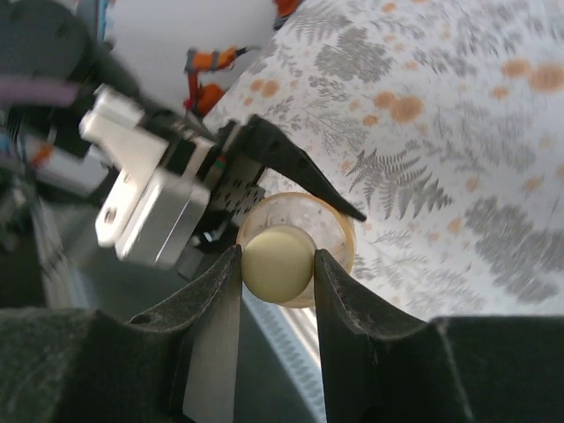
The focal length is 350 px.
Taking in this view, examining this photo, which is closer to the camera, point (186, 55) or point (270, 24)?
point (186, 55)

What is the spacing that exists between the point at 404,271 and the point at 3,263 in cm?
108.9

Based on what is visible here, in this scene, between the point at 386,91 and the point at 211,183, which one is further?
the point at 386,91

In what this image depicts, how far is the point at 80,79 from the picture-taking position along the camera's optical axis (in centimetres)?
16.5

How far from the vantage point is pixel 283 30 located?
0.722 meters

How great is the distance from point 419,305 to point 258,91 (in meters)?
0.503

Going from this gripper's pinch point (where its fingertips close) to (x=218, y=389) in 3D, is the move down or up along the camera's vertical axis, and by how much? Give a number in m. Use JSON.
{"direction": "down", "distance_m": 0.028}

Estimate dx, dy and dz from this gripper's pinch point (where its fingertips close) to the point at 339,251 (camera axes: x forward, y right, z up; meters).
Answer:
(0.031, 0.031, -0.002)

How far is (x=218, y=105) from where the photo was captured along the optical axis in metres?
0.758

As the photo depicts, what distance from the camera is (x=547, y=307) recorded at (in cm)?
36.2

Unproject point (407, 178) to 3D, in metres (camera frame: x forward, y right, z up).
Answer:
(0.485, 0.174, 0.044)

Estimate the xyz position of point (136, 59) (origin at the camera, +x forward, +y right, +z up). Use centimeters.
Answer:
(67.3, -28.9, 29.5)

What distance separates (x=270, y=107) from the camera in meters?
0.670

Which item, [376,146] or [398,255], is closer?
[398,255]

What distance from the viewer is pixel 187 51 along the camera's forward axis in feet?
2.360

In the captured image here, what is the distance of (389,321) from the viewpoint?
0.240 feet

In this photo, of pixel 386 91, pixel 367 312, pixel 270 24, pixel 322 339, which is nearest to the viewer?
pixel 367 312

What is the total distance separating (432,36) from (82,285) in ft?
2.888

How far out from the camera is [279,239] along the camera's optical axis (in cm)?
14.0

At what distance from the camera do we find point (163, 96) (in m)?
0.753

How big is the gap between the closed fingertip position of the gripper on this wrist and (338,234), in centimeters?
4.6

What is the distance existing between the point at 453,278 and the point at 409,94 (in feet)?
0.915

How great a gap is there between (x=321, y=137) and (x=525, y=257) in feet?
1.107

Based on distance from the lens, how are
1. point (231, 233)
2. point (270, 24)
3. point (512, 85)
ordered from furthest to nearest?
1. point (270, 24)
2. point (512, 85)
3. point (231, 233)

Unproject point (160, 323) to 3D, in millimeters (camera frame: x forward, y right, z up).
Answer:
(69, -25, -23)

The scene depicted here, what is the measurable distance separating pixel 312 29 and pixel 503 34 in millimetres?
339

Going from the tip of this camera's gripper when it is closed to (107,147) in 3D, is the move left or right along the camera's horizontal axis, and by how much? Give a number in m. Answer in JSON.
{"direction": "left", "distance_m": 0.064}
